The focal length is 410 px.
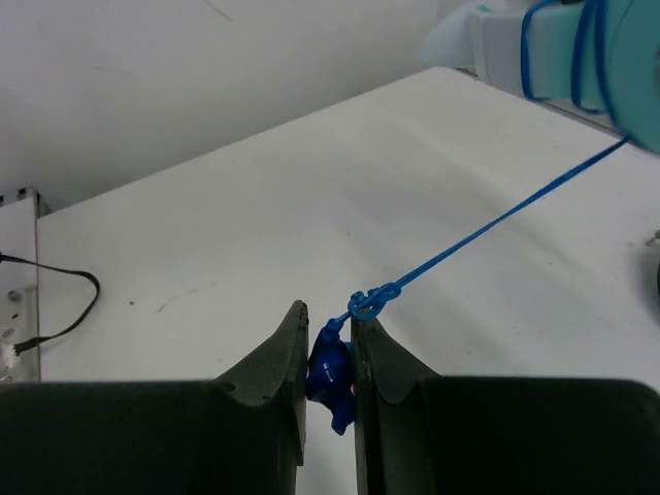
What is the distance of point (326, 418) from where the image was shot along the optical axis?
30.6 cm

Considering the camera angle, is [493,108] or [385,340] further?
[493,108]

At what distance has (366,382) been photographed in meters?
0.08

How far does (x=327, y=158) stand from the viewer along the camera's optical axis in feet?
1.84

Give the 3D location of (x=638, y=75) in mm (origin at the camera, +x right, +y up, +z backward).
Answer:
(101, 58, -133)

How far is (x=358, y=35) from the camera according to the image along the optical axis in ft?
2.44

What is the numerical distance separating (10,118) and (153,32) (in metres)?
0.23

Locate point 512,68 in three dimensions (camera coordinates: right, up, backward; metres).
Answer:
(0.077, 0.080, -0.176)

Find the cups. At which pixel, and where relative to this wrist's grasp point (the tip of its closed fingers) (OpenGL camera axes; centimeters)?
[578, 52], offset (8.7, 9.3, 0.8)

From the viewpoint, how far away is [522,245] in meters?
0.40

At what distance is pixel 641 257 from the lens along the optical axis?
1.234ft

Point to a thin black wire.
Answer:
(89, 275)

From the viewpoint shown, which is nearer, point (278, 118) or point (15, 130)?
point (15, 130)

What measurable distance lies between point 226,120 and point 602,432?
748 millimetres

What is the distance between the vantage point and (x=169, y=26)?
58.7 centimetres

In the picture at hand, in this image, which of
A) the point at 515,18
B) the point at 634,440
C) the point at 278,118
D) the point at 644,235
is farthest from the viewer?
the point at 278,118

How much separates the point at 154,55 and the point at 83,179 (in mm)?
228

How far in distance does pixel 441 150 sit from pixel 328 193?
168mm

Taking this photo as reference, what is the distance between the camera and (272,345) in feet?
0.33
